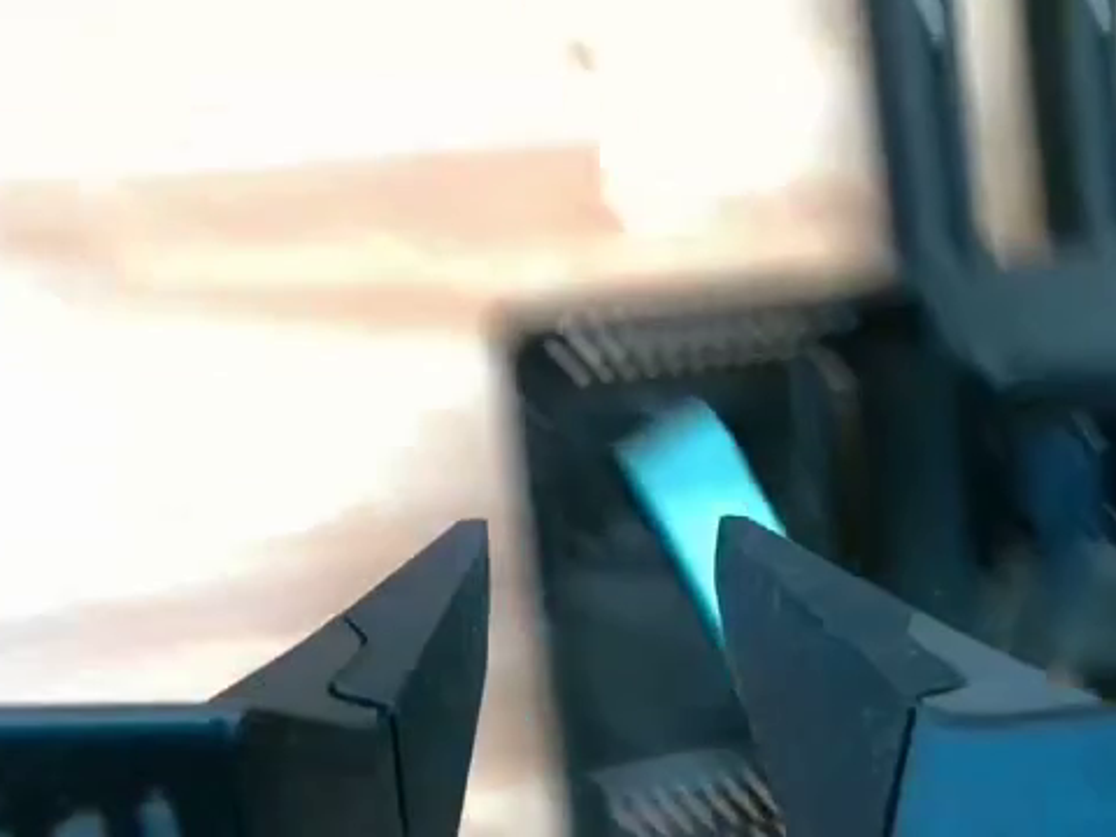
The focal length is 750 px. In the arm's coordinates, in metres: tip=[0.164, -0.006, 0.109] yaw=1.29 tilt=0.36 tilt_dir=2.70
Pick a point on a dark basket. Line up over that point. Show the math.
Dark basket: at (549, 466)
Where the gripper would land: (549, 478)
Gap right in the picture ≈ 0.000 m
Gap up in the picture ≈ 0.003 m
Picture right, in the arm's axes = (cos(yaw), sin(yaw)) = (cos(1.29), sin(1.29)) = (0.277, 0.961)
Picture up, in the arm's axes = (-sin(yaw), cos(yaw)) = (-0.961, 0.277)
Move = gap right · picture right + gap up · picture up = 0.000 · (0.277, 0.961) + 0.003 · (-0.961, 0.277) = (-0.003, 0.001) m
New position = tip + move = (0.164, -0.006) + (-0.003, 0.001) = (0.161, -0.005) m
Length of the move = √((-0.003)² + 0.001²) = 0.003 m
Lined up before the move (within 0.02 m)? 0.003 < 0.02, so yes
